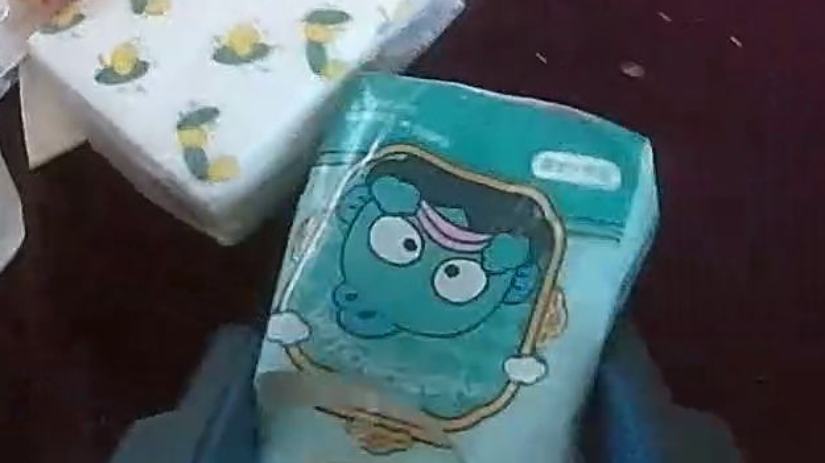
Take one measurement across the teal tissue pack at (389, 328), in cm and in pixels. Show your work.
Physical span ≈ 4.5 cm
Opposite edges: (274, 298), (590, 382)
Apparent span = √((590 - 274)² + (382 - 298)²) = 327 px
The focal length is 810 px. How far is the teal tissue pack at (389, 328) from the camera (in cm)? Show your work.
Depth = focal length × physical span / apparent span = 810 × 4.5 / 327 = 11.1 cm
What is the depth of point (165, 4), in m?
0.141
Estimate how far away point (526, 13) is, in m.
0.165
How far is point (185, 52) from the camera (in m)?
0.136
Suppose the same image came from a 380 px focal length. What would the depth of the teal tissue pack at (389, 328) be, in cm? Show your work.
Depth = focal length × physical span / apparent span = 380 × 4.5 / 327 = 5.2 cm
